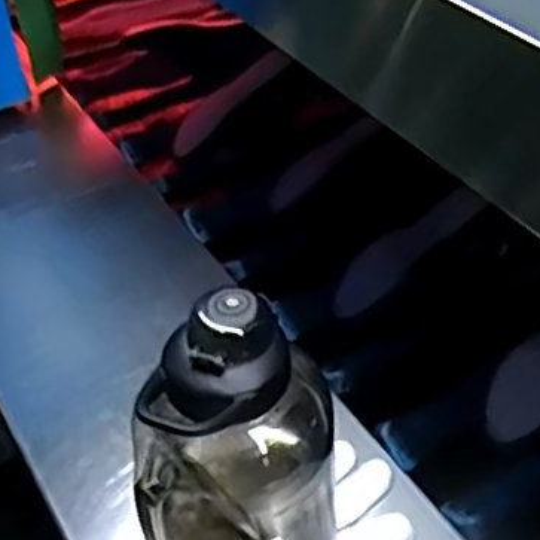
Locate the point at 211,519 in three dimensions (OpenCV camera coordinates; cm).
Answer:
(-3.9, 17.5, 63.3)

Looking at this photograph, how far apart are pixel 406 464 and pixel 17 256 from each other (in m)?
0.432

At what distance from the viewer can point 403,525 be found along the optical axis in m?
0.634

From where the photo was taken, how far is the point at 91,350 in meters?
0.808

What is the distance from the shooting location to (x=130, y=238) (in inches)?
36.86

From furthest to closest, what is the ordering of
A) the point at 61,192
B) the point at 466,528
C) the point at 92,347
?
the point at 61,192
the point at 92,347
the point at 466,528

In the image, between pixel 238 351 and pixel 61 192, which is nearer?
pixel 238 351

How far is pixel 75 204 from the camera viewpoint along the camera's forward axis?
979mm

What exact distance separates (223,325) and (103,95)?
78.3 centimetres

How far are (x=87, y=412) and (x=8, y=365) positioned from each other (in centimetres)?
8.1

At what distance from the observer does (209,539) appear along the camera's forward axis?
24.80 inches

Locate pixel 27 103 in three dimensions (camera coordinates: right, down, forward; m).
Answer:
(-0.284, -0.198, 1.050)

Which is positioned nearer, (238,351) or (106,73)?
(238,351)

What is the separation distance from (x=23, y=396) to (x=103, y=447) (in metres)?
0.083

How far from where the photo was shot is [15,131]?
3.393 feet

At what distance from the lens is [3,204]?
0.939 meters

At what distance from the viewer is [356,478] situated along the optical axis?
2.207ft

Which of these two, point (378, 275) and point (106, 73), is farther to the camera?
point (106, 73)

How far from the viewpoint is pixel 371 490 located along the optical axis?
666 millimetres

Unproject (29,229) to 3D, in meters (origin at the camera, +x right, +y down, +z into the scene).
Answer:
(-0.244, -0.043, 0.921)

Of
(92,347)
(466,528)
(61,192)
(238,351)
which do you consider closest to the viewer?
(238,351)

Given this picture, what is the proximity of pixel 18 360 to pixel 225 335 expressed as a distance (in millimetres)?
328
